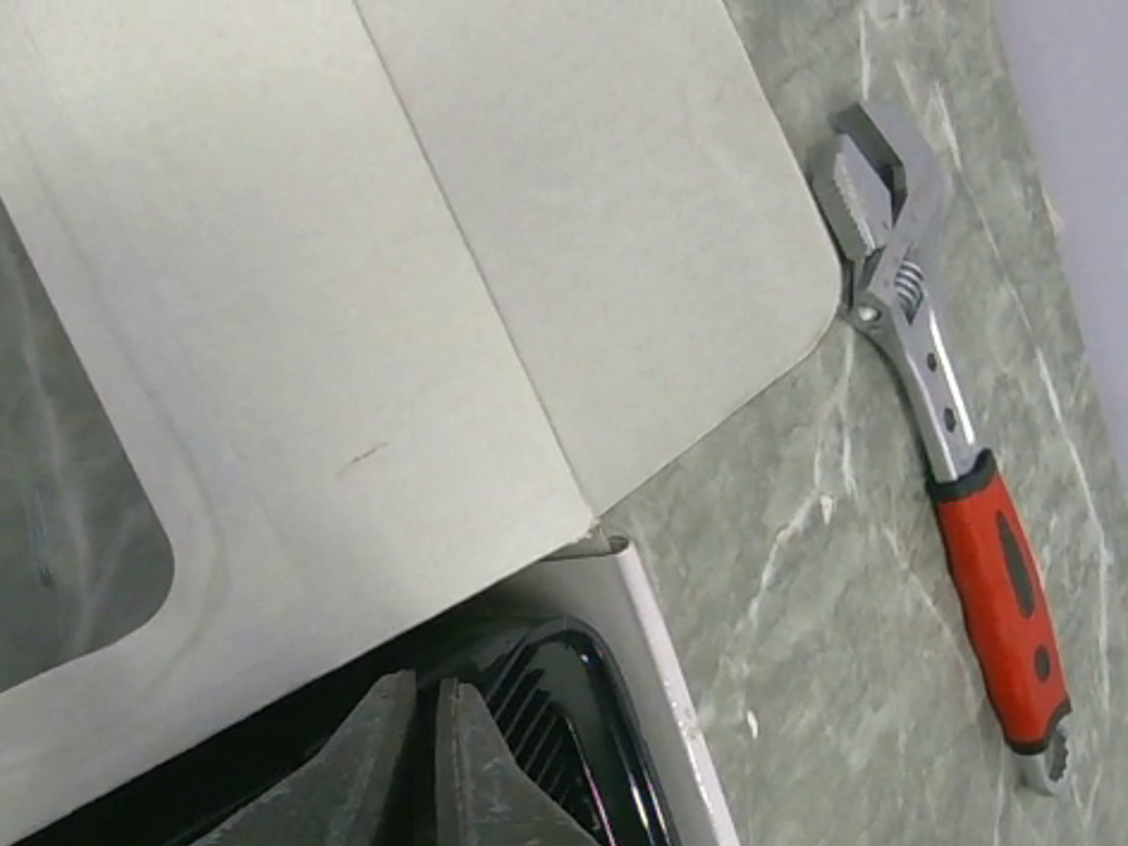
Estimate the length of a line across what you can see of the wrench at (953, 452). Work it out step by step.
Real size ≈ 25.0 cm
Endpoints: (859, 107), (1047, 794)
Size in pixels = √((1047 − 859)² + (794 − 107)²) = 712 px
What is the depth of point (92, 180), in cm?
14.5
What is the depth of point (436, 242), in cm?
17.2
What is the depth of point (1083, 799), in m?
0.413
